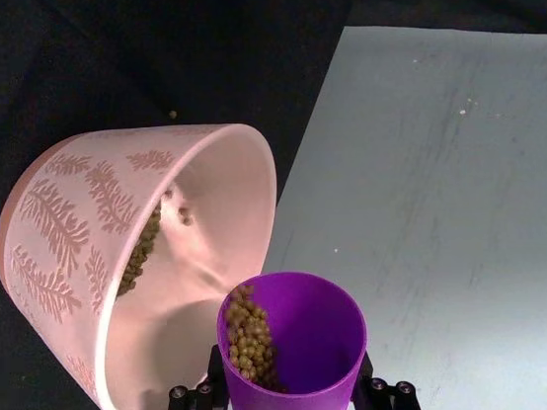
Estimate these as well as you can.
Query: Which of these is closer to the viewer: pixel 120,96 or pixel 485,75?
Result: Pixel 120,96
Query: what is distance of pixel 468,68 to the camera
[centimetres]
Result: Around 75.0 centimeters
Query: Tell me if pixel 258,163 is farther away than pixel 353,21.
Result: No
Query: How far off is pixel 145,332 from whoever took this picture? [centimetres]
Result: Around 20.3 centimeters
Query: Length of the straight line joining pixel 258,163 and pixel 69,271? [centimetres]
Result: Around 10.5 centimeters
